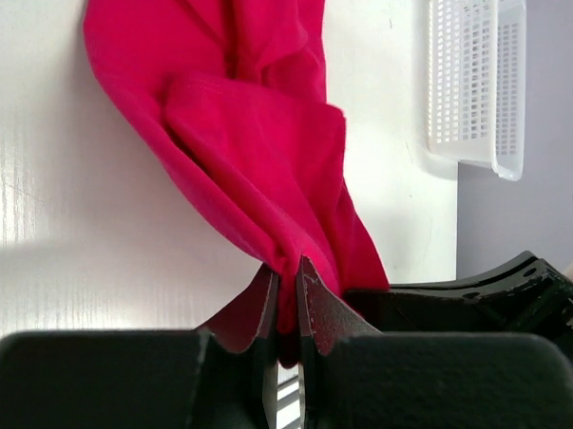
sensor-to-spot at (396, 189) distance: 52.2 centimeters
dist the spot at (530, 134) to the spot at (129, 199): 75.0 centimeters
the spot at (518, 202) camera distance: 71.8 centimeters
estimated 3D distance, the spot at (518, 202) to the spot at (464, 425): 81.9 centimeters
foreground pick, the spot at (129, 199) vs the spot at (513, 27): the spot at (129, 199)
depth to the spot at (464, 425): 2.8 centimeters
